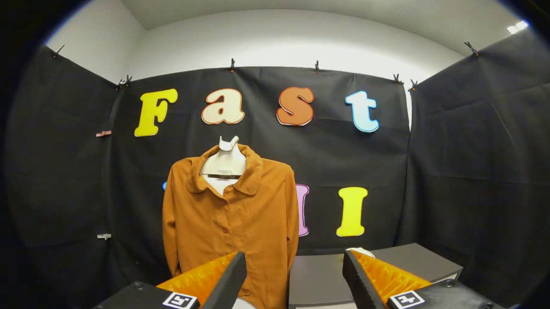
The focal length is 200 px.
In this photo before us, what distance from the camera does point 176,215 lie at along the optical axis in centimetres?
55.6

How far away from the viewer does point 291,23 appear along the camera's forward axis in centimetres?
116.6

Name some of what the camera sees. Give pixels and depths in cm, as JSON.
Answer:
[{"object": "orange-brown buttoned shirt", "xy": [231, 223], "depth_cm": 54.0}, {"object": "white mannequin torso", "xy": [225, 164], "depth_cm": 60.2}]

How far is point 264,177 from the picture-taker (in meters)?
0.579

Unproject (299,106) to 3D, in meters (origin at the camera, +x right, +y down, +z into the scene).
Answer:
(0.124, -0.294, 1.040)

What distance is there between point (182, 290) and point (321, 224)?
973mm

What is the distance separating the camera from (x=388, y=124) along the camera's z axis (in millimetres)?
1014

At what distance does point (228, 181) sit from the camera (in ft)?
1.906

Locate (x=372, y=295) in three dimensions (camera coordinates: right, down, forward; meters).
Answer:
(0.047, 0.082, 0.068)

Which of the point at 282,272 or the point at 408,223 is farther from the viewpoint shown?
the point at 408,223

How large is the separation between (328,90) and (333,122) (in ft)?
0.746

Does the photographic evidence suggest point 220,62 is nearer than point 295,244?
No

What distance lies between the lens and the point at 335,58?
1110 mm

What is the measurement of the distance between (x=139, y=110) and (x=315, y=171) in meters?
1.150

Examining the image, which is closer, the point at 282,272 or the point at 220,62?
the point at 282,272

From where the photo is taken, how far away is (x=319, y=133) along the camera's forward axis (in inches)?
40.19

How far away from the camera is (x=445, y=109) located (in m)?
0.737

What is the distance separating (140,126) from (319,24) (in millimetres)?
1449
